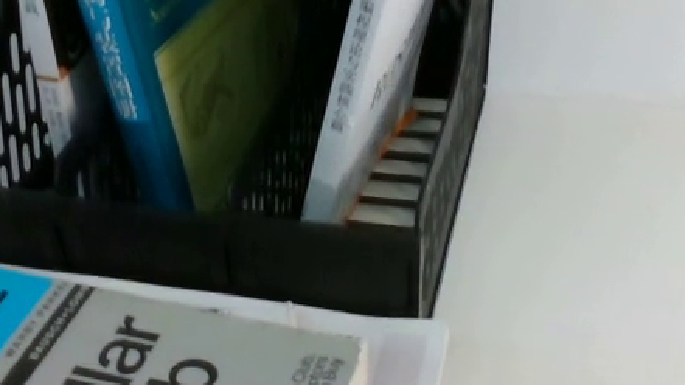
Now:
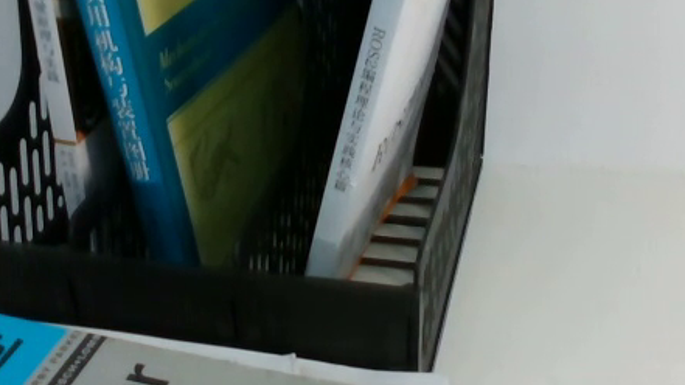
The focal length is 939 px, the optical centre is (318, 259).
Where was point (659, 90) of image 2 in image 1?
[671, 15]
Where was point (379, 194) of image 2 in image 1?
[378, 131]
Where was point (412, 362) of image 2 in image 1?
[412, 306]
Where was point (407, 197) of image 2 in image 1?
[408, 131]
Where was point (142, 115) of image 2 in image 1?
[127, 49]
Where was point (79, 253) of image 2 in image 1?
[66, 198]
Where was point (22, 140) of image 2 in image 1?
[4, 75]
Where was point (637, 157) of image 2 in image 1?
[646, 86]
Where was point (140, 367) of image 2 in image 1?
[130, 319]
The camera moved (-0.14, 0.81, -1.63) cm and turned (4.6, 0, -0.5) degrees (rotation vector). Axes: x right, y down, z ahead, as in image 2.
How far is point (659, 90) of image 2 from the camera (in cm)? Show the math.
Same point in image 1: (671, 15)
Lens distortion: small
Without the rotation = (671, 15) rotated by (-4.6, 0, 0.5) degrees = (667, 97)
Disparity in x = 667 − 659 = 8 px, too small to triangulate
Estimated depth ≈ 59.7 cm
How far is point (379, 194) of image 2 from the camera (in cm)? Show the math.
Same point in image 1: (378, 131)
Lens distortion: small
Without the rotation = (378, 131) rotated by (-4.6, 0, 0.5) degrees = (378, 208)
Disparity in y = 208 − 194 = 14 px
Pixels from centre = 208 − 259 = -51 px
Depth = (focal length × move down − pixels from centre × move ahead) ÷ disparity = (939 × 0.81 − (-51) × (-1.63)) ÷ 14 = (760.59 − 83.13) ÷ 14 = 677.46 ÷ 14 = 48.4 cm
